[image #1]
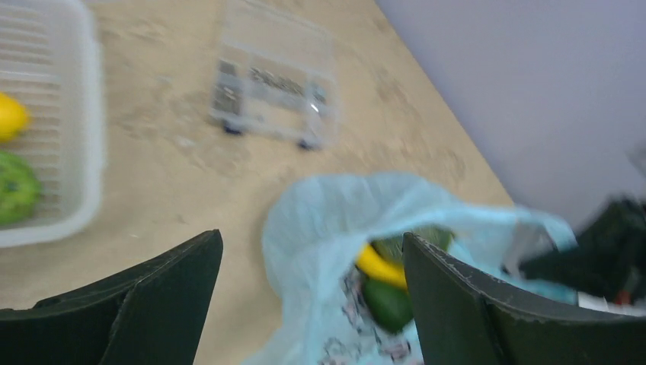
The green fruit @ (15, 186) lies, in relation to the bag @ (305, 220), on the left side of it in the image.
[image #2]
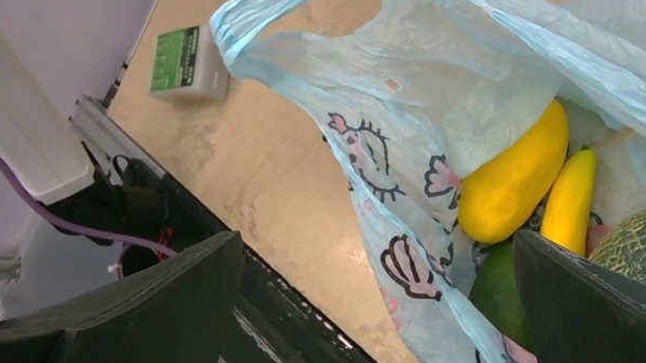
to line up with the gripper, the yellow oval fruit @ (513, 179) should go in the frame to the left.
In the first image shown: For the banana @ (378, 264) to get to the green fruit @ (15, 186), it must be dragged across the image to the left.
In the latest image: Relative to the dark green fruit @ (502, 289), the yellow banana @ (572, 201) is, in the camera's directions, 5.0 cm to the right, 6.1 cm up and 0.1 cm forward.
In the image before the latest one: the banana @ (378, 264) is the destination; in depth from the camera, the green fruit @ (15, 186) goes farther
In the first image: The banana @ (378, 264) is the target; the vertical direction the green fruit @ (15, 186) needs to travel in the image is down.
